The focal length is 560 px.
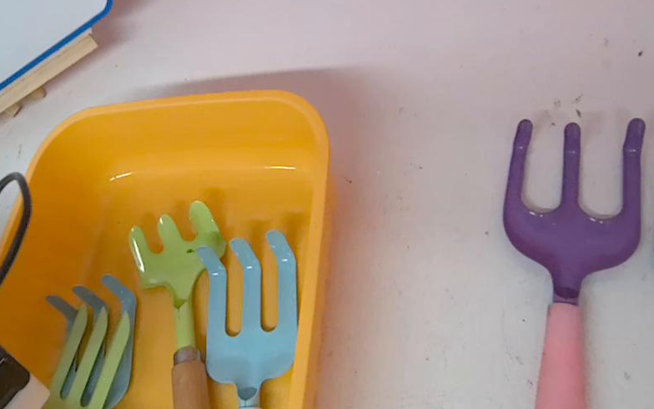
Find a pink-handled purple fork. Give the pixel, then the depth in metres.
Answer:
[564, 328], 0.327 metres

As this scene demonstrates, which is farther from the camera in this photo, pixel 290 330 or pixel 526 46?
pixel 526 46

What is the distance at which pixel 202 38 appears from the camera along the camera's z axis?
1.720ft

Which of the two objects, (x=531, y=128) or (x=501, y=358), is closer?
(x=501, y=358)

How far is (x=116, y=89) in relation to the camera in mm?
529

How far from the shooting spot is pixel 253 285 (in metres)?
0.392

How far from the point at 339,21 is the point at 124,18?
24.6 centimetres

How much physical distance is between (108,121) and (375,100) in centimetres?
21.4

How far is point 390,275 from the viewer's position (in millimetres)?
379

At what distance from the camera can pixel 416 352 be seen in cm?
35.5

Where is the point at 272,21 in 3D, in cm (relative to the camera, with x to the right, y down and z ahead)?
(-5.3, -15.8, 50.6)

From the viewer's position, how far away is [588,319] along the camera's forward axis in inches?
13.37

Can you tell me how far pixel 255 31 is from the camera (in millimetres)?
507

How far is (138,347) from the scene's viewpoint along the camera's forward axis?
402mm

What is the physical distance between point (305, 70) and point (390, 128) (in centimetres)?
9.6

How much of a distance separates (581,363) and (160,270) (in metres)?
0.277

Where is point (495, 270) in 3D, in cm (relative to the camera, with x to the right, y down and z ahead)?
(10.1, 3.7, 36.3)

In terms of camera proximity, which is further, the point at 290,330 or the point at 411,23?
the point at 411,23
